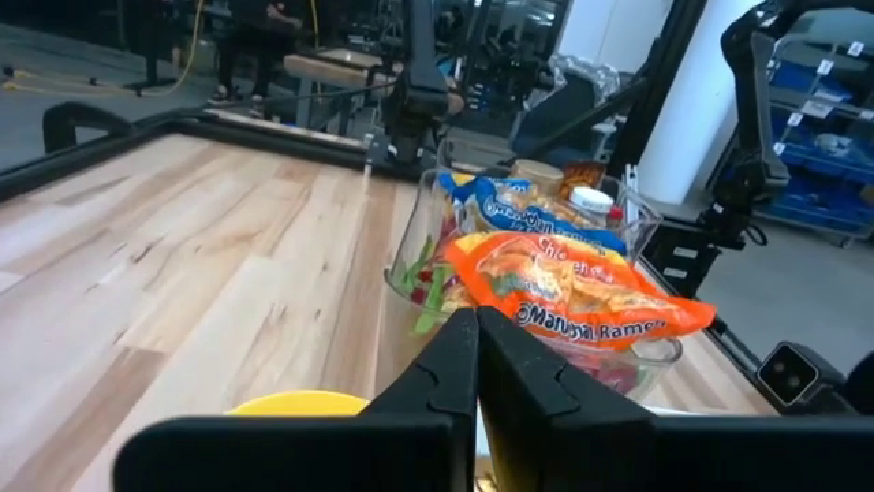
Work out how far the orange noodle packet is from the camera's viewpoint. Give it in m.
0.267 m
What's the span of the orange noodle packet along its longest direction? Give it in m.
0.162 m
